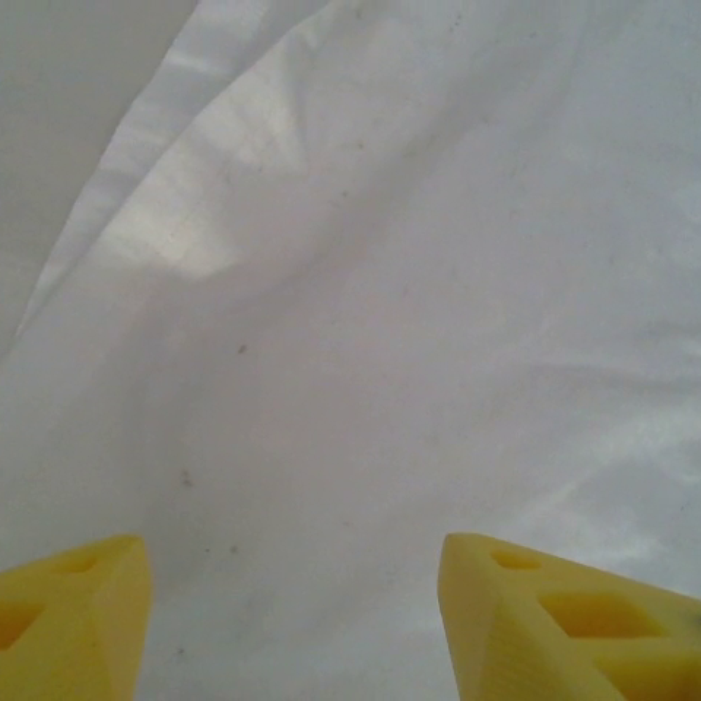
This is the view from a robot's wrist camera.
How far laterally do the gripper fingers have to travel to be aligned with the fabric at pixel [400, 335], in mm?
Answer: 33 mm to the right
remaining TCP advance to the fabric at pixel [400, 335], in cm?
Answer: 9.2 cm
